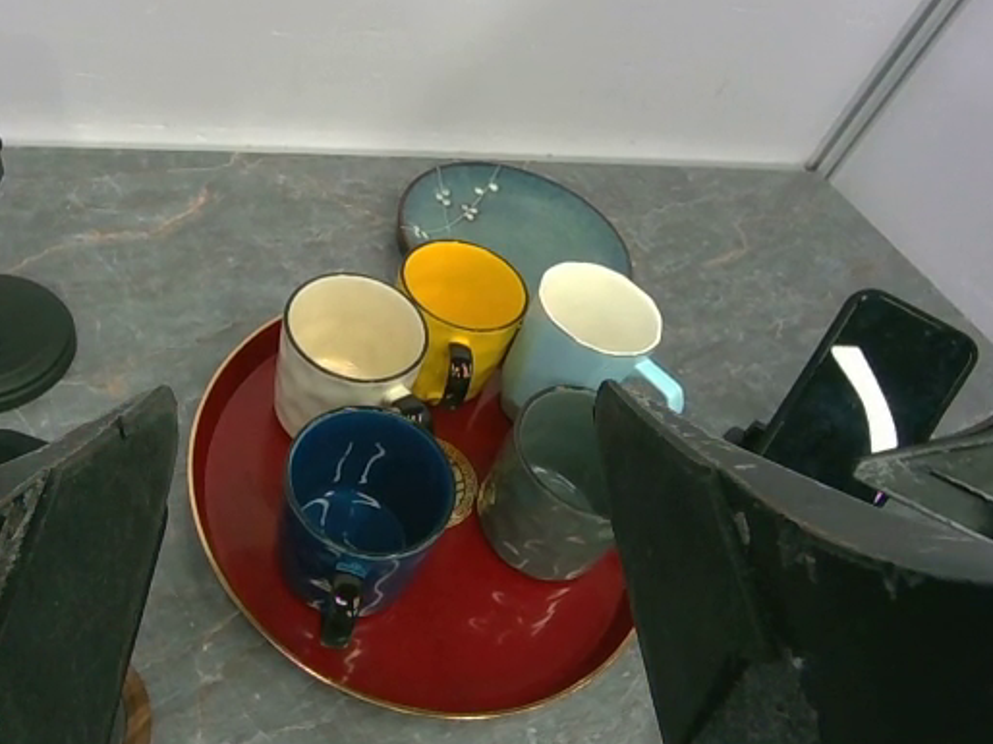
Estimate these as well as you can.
Which of the dark blue mug seen at x=368, y=478 or the cream mug seen at x=354, y=339 has the larger y coordinate if y increases upward in the image?
Options: the dark blue mug | the cream mug
the cream mug
If a loop walks image rows from top to bottom, which of the dark blue mug seen at x=368, y=478 or the pale blue mug seen at x=590, y=329 does it hit last?
Options: the dark blue mug | the pale blue mug
the dark blue mug
Keeping the cream mug seen at x=354, y=339 visible while masking the pale blue mug seen at x=590, y=329, from which side of the image should a card slide in: right or left?
Options: right | left
right
